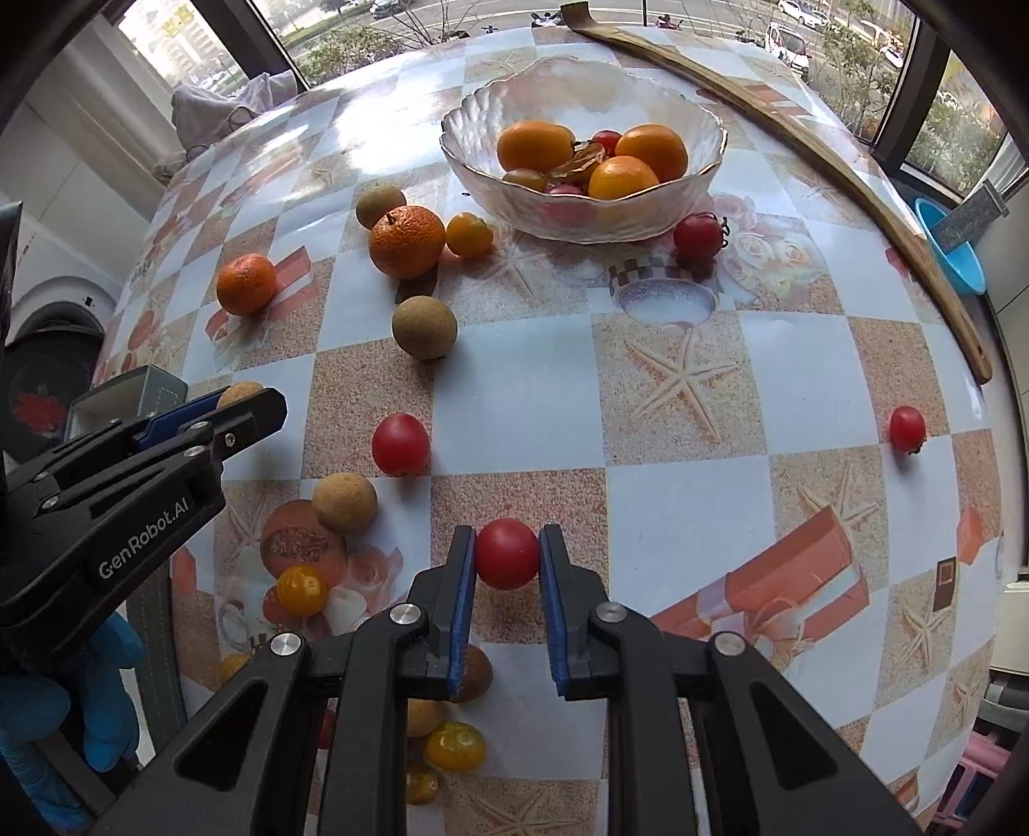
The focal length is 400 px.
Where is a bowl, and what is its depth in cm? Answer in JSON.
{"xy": [644, 213], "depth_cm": 12.2}
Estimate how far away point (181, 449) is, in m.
0.09
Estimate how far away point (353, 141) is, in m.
0.23
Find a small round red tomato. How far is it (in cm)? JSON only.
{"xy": [507, 555], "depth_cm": 10.7}
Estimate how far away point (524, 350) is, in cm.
15.6
